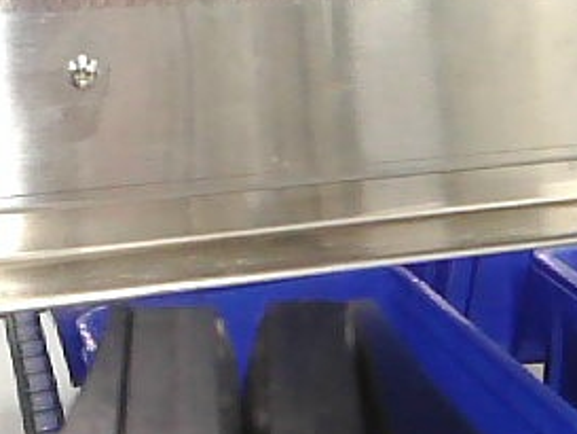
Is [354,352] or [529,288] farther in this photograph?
[529,288]

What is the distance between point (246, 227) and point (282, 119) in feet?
0.113

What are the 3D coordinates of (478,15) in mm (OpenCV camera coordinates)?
(57, -60, 310)

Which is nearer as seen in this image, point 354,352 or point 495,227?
point 354,352

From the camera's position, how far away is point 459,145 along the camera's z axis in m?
0.326

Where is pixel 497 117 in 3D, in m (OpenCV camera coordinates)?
(0.065, -0.031, 0.327)

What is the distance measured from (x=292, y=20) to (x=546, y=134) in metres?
0.093

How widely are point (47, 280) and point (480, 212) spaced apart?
0.137 meters

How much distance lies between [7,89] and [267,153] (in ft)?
0.255

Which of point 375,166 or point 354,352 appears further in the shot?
point 375,166

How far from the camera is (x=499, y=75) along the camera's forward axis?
0.321 m

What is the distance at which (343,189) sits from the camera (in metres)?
0.320

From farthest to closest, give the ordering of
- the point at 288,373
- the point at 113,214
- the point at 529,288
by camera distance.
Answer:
the point at 529,288, the point at 113,214, the point at 288,373

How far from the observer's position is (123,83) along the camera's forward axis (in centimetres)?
28.7

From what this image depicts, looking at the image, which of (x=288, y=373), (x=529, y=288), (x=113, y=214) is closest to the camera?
(x=288, y=373)

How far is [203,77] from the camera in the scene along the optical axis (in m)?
0.295

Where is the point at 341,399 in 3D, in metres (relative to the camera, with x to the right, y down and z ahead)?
(0.005, 0.016, 0.097)

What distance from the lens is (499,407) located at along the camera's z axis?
87.4 cm

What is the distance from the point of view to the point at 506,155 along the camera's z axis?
1.089 feet

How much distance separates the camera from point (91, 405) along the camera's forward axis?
0.311 ft

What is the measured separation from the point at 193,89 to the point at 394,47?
2.42 inches

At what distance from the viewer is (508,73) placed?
322 mm
